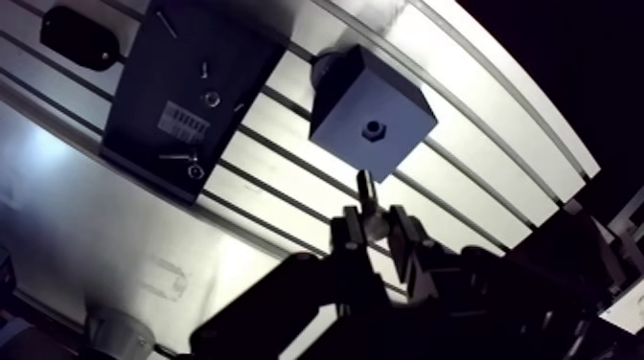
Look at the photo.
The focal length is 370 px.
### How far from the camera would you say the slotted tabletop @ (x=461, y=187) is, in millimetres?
393 millimetres

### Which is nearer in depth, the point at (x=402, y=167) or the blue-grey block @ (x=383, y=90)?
the blue-grey block @ (x=383, y=90)

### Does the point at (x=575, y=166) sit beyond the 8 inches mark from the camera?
yes

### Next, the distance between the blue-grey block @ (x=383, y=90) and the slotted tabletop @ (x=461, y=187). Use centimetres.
19.1 centimetres

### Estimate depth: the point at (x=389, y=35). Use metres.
0.301 metres

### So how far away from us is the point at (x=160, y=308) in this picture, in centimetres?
56.0 centimetres

